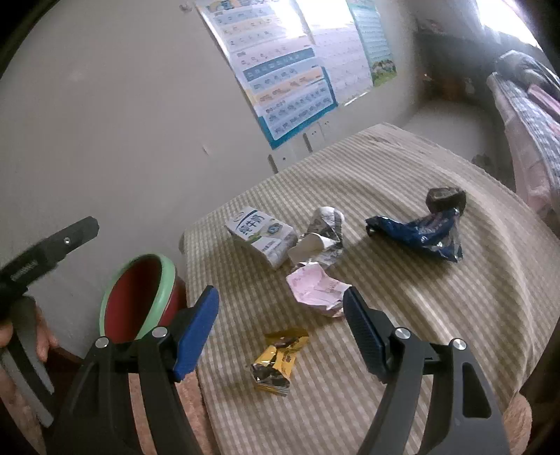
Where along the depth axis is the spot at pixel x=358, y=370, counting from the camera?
It's about 17cm away.
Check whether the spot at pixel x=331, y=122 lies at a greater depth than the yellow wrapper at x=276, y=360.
yes
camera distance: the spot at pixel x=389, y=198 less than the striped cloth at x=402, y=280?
no
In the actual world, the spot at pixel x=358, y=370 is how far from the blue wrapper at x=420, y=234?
About 15cm.
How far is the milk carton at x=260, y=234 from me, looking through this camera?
It's roughly 28cm from the lens.
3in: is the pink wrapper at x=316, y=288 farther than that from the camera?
yes
